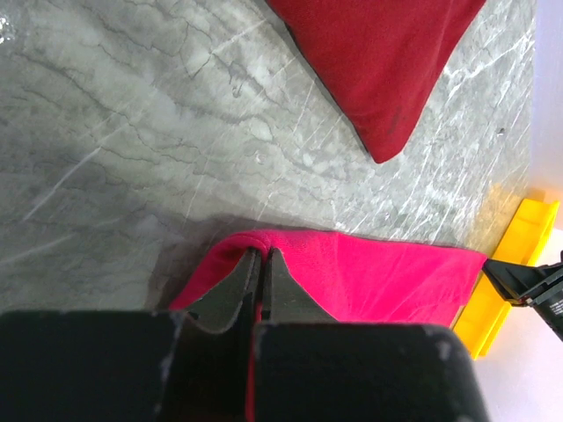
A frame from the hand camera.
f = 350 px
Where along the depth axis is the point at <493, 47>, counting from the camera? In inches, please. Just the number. 12.2
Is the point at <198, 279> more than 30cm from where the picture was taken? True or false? false
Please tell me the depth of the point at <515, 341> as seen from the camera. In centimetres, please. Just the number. 84.3
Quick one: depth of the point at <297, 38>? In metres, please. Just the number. 0.142
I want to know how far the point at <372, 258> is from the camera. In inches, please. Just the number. 11.2
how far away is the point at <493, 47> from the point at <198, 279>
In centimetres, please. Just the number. 33.3
